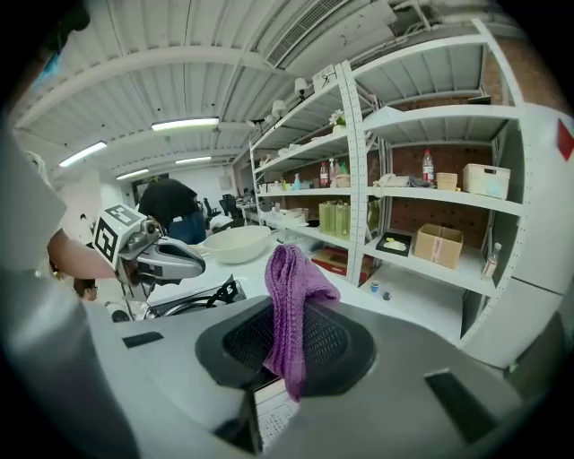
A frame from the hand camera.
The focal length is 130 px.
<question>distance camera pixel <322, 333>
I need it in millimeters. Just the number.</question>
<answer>70</answer>
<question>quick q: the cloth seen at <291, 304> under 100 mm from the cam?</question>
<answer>Yes</answer>
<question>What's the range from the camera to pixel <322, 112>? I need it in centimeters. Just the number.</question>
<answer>115.5</answer>
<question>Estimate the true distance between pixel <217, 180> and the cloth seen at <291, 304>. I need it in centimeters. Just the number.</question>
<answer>667.5</answer>
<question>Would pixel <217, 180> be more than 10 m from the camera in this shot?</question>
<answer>No</answer>
